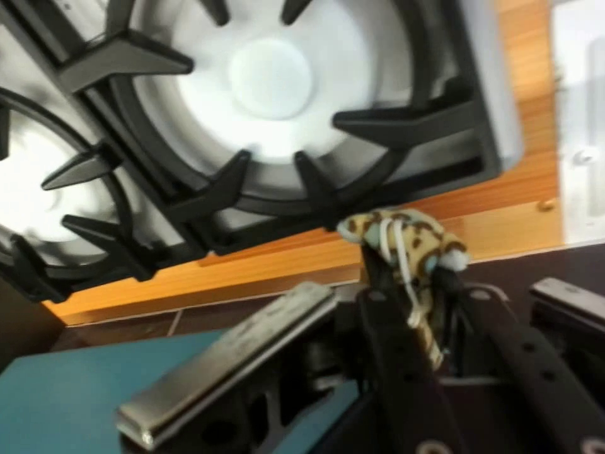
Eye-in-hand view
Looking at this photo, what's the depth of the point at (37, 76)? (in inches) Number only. 7.7
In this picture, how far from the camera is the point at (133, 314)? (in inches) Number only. 12.5
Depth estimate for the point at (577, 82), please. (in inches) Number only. 6.6
